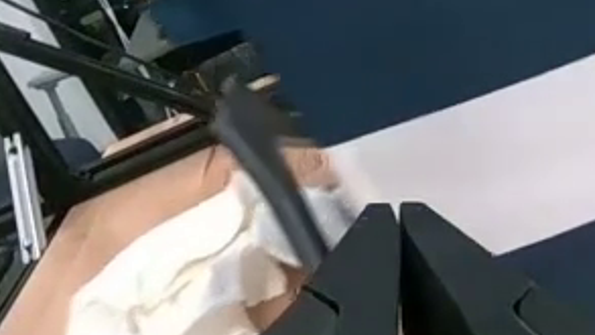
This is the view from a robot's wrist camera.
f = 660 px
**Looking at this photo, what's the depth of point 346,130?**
7.7in

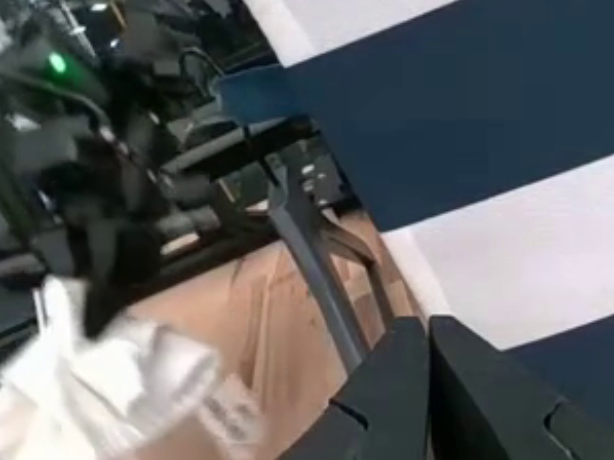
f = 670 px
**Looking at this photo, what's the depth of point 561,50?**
6.8in

